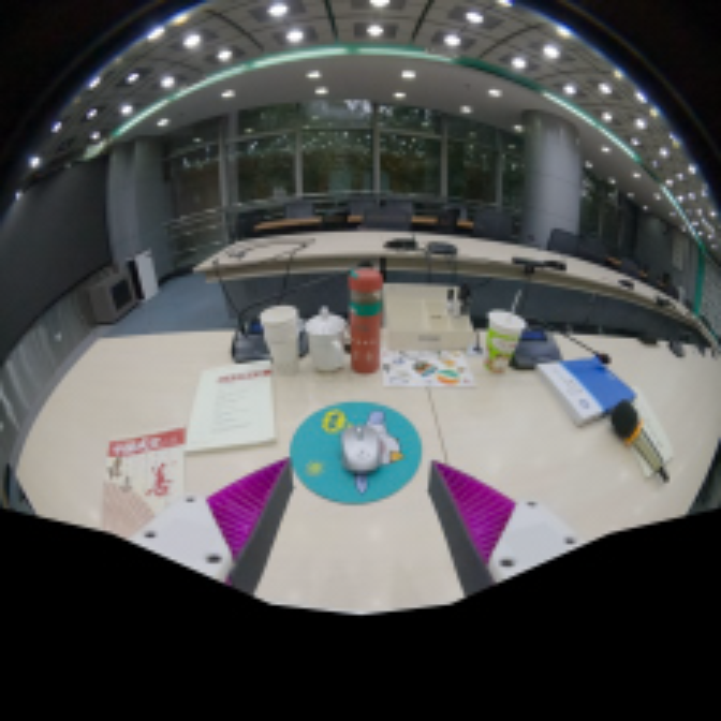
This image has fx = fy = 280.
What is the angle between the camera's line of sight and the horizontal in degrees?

35

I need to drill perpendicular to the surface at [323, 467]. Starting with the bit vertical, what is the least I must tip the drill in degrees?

0

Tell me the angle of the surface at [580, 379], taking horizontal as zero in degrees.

2

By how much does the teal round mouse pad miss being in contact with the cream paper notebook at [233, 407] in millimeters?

35

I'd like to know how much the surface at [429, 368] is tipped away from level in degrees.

1

